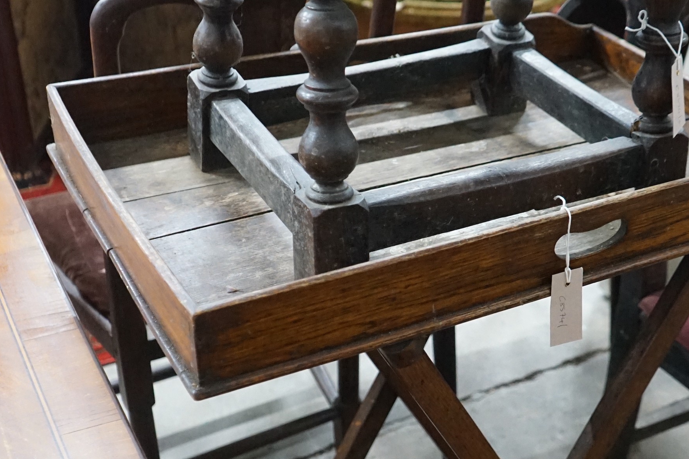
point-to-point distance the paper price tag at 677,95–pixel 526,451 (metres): 1.0
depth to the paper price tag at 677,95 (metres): 1.3
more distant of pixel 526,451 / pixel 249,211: pixel 526,451
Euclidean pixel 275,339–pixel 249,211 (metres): 0.2
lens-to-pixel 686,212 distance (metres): 1.3
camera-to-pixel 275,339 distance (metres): 1.2
